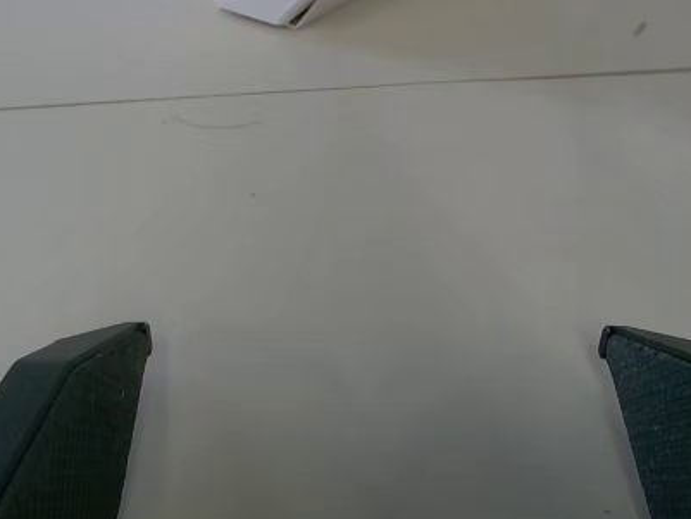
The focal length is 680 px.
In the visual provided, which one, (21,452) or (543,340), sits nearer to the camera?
(21,452)

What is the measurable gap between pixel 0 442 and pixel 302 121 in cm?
10.6

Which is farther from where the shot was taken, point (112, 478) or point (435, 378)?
point (435, 378)

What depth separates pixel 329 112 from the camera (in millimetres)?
157

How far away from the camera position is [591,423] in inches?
3.98

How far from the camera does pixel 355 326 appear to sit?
11.1 centimetres

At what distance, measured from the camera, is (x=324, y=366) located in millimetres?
105

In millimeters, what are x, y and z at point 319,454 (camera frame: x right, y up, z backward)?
(-4, -27, -95)

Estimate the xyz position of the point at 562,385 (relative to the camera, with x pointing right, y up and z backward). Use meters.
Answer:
(0.033, -0.019, -0.105)

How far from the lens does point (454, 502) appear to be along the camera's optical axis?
92mm

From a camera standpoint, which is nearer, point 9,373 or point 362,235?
point 9,373

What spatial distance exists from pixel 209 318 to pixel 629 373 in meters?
0.064

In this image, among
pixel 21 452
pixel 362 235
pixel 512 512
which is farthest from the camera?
pixel 362 235

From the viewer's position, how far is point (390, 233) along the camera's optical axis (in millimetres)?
128

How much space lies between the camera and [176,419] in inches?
3.86

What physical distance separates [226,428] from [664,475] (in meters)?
0.058

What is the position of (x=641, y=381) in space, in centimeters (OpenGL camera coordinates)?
(3.8, -1.6, -8.9)

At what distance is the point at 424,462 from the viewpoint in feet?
0.310

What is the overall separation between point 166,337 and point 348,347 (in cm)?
2.9

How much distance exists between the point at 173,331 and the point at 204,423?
0.059 feet

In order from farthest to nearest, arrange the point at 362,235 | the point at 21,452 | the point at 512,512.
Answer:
the point at 362,235, the point at 512,512, the point at 21,452

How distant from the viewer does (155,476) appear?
9.2 centimetres
